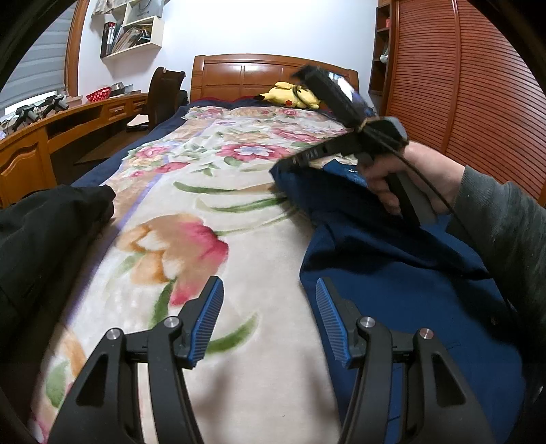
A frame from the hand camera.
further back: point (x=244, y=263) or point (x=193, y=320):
point (x=244, y=263)
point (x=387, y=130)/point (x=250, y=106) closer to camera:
point (x=387, y=130)
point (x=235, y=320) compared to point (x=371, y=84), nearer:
point (x=235, y=320)
